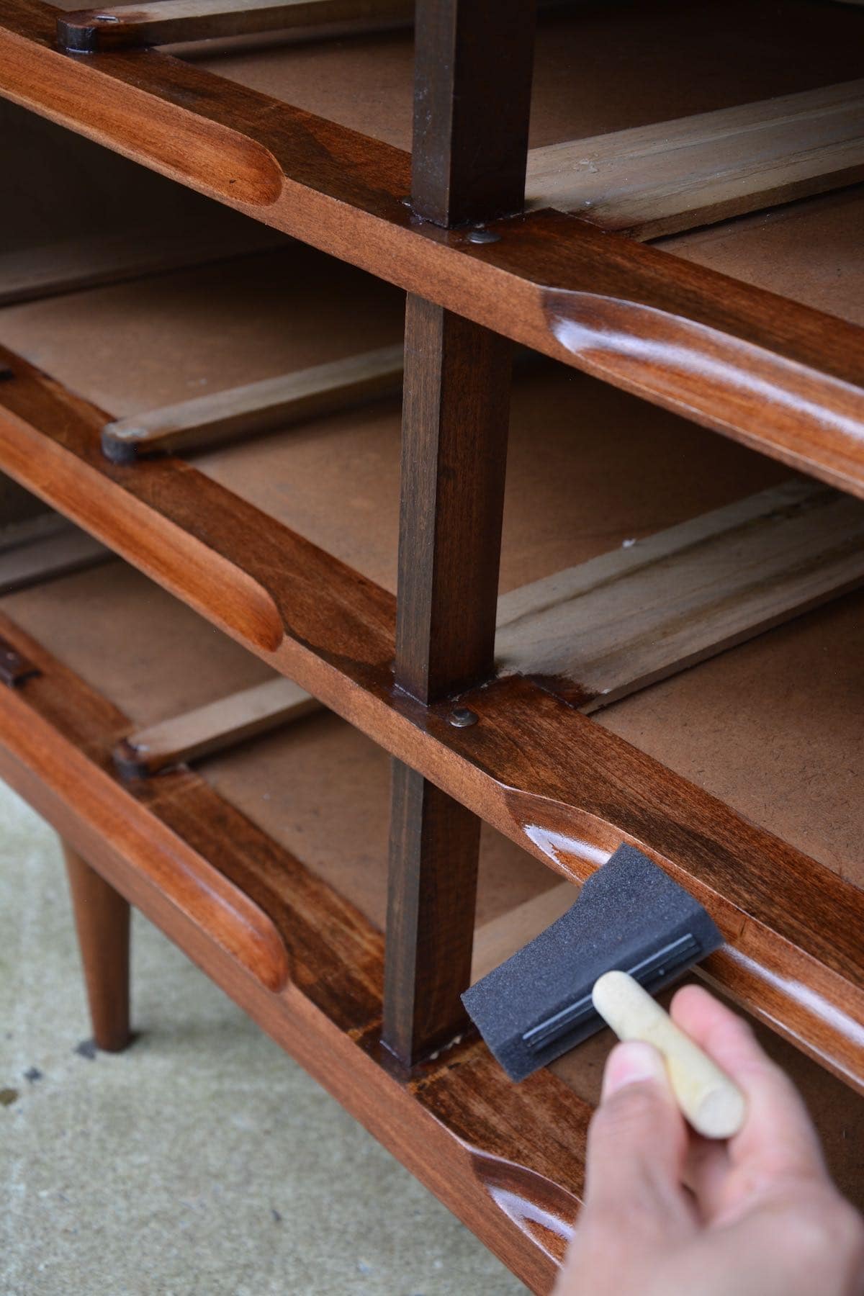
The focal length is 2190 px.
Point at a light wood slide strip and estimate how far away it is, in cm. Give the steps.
Pixel: (255, 406)
Opposite edges: (103, 447), (400, 367)
Size in pixels = √((400 - 103)² + (447 - 367)²) = 308 px
True size ≈ 11.3 cm
Distance = focal length × true size / size in pixels = 2190 × 11.3 / 308 = 80.3 cm
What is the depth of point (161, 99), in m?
0.62
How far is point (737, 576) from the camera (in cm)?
69.7
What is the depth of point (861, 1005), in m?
0.54
